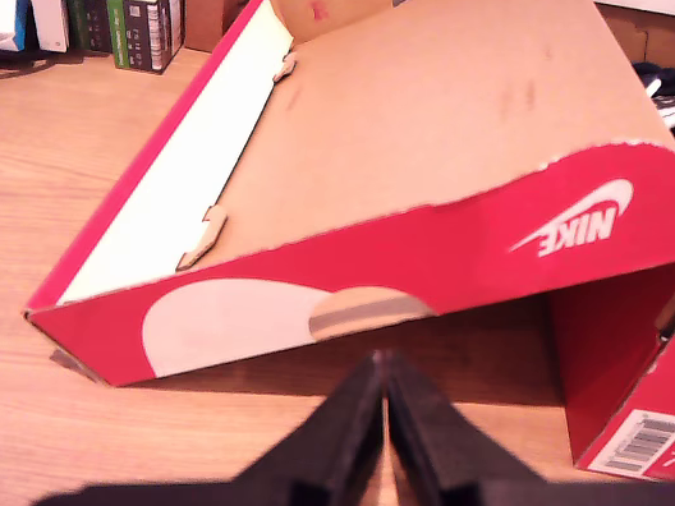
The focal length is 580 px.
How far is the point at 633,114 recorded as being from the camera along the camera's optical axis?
0.187 meters

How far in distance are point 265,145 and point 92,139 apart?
0.109 m

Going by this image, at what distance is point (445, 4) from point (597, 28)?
14.7cm

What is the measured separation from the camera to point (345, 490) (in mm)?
84

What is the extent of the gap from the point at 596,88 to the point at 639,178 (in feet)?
0.322

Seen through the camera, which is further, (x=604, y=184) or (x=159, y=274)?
(x=159, y=274)

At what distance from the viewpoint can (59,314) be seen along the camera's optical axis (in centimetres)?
19.0

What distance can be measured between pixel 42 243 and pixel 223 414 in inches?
5.14

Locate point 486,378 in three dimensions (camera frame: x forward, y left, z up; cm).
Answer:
(25.4, -6.6, -5.6)

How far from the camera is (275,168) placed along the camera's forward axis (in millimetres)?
293

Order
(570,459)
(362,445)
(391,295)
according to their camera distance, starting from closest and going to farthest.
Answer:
(362,445), (391,295), (570,459)

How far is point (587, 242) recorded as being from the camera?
0.459ft

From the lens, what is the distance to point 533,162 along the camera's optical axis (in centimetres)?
19.1

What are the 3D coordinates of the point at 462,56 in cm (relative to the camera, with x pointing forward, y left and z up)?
(29.1, -6.4, 10.0)

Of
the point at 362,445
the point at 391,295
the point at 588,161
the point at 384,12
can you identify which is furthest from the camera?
the point at 384,12

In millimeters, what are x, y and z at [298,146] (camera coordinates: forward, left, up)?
(302, 20, 56)

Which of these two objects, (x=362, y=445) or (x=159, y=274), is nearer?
(x=362, y=445)

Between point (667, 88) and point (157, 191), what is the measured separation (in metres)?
0.261

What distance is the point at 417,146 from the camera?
9.48 inches

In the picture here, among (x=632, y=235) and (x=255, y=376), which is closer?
(x=632, y=235)

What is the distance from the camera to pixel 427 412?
9.9cm

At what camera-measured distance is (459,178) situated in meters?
0.206
